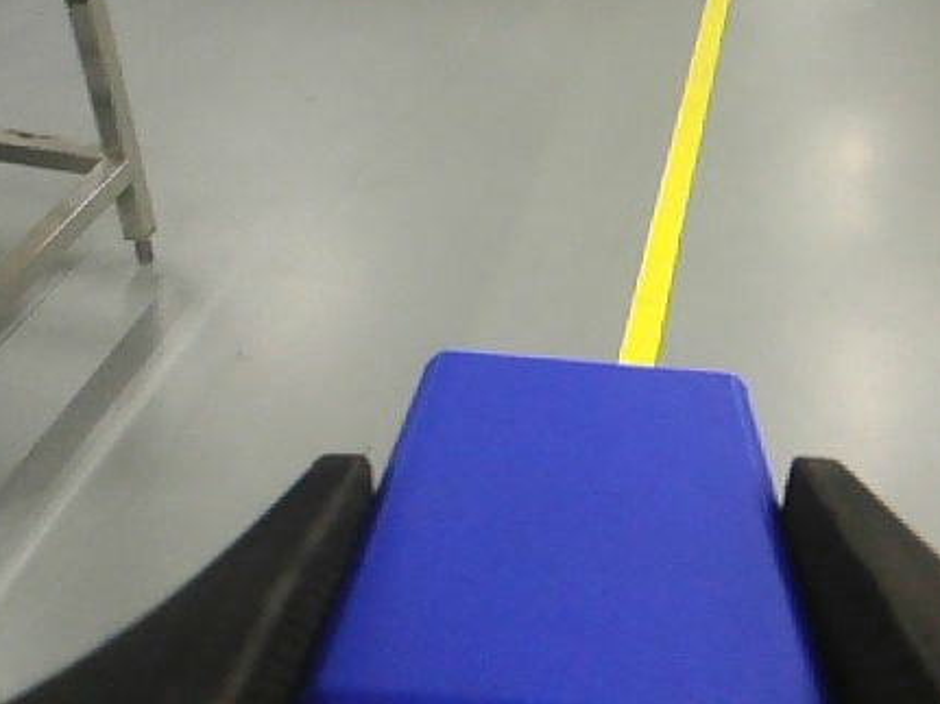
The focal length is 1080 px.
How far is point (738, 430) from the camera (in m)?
0.154
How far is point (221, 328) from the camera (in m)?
1.635
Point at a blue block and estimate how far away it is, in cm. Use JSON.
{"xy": [568, 641], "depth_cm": 11.3}
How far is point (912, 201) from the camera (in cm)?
203.8
